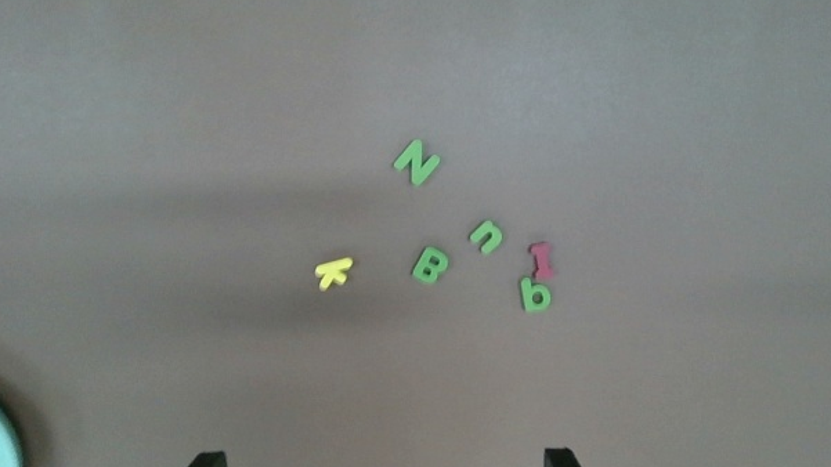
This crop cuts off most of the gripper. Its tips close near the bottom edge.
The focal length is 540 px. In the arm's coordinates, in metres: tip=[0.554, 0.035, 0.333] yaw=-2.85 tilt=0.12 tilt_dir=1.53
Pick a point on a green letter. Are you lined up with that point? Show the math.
Green letter: pixel (430, 264)
Going straight down, the gripper lands at: (421, 246)
Error right in the picture: about 0.008 m
Error up in the picture: about -0.016 m
Picture right, in the arm's axes = (cos(yaw), sin(yaw)) = (cos(-2.85), sin(-2.85)) = (-0.958, -0.287)
Picture up, in the arm's axes = (-sin(yaw), cos(yaw)) = (0.287, -0.958)
Move = error right * picture right + error up * picture up = 0.008 * (-0.958, -0.287) + (-0.016) * (0.287, -0.958) = (-0.012, 0.013) m
New position = tip + move = (0.554, 0.035) + (-0.012, 0.013) = (0.542, 0.048) m
Distance to move = sqrt((-0.012)^2 + 0.013^2) = 0.018 m
Lined up (within 0.02 m)? 0.018 < 0.02, so yes
